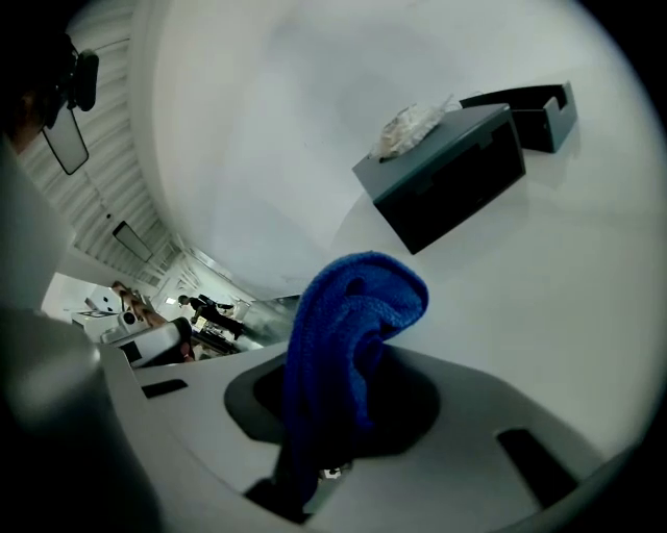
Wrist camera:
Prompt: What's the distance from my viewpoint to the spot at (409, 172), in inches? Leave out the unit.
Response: 3.8

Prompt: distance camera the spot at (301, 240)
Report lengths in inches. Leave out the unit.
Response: 39.1

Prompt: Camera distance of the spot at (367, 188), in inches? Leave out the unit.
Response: 5.4

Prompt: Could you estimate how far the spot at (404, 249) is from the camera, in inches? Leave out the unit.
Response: 6.2

